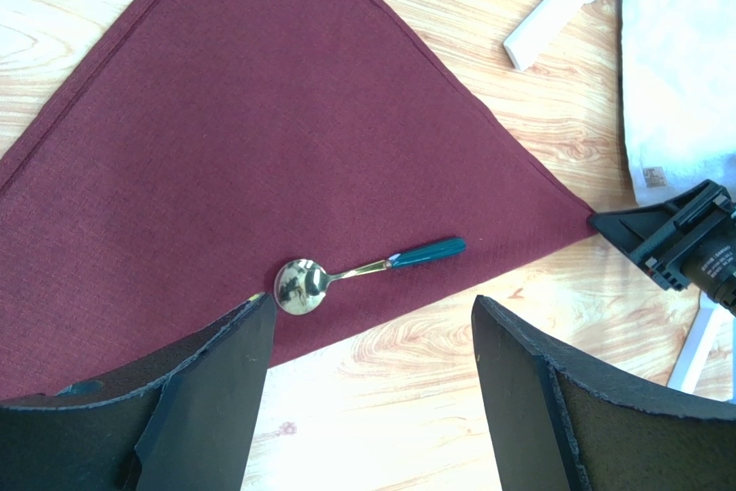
(1) what sideways move puts the gripper in line with the maroon cloth napkin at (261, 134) in centimeters?
Solution: left by 8.3
(2) The spoon — how far ahead of the fingertips along the approach axis in centimeters? Number only.
Solution: 11.3
(3) How far does the spoon sit to either side of the jaws in centimeters?
Solution: left by 5.3
